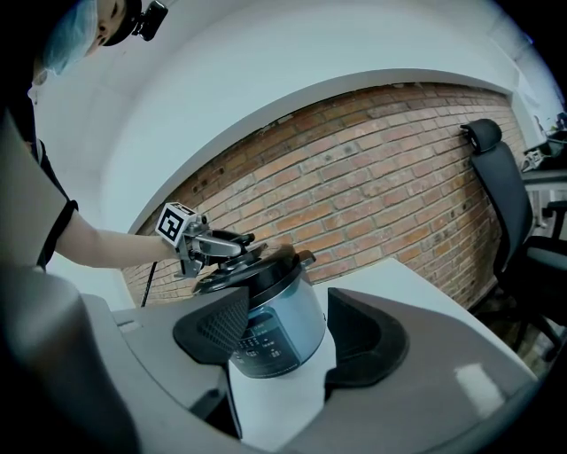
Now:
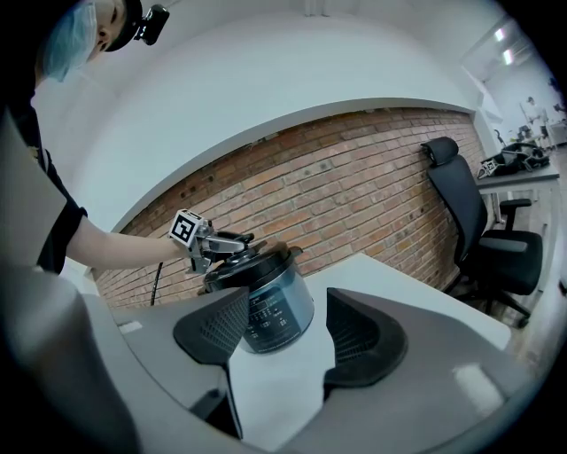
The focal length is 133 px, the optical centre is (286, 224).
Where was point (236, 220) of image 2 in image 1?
[247, 215]
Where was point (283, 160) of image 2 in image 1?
[299, 144]
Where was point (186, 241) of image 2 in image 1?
[173, 240]
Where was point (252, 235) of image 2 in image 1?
[252, 236]
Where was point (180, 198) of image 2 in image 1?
[192, 192]
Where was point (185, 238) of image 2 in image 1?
[172, 237]
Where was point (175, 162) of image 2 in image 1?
[183, 156]
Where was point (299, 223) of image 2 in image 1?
[319, 219]
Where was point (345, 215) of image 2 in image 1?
[375, 209]
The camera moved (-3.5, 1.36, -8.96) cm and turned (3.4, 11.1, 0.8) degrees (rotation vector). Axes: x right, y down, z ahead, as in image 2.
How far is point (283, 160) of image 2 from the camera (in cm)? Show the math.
In image 1: (299, 144)
Lens distortion: too large to triangulate
Estimated depth ≈ 59.9 cm
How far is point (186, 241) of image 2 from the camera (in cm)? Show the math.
In image 1: (173, 240)
Lens distortion: too large to triangulate
Estimated depth ≈ 26.8 cm
